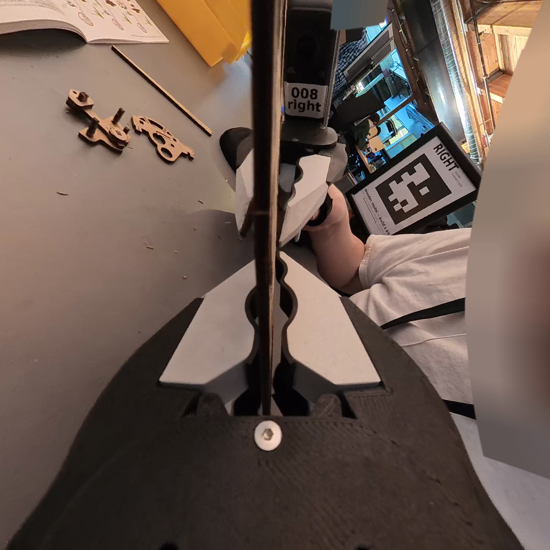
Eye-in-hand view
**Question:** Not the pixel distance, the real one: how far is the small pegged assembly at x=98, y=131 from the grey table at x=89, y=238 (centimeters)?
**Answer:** Best guess: 8.5 cm.

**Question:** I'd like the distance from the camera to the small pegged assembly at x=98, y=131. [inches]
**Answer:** 6.2 in from the camera.

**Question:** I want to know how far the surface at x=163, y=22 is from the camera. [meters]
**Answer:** Close to 0.307 m.

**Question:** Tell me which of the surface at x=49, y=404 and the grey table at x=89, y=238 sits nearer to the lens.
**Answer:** That would be the surface at x=49, y=404.

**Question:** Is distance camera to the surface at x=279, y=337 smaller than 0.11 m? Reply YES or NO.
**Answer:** NO

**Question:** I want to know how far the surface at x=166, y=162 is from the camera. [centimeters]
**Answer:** About 19.9 cm from the camera.

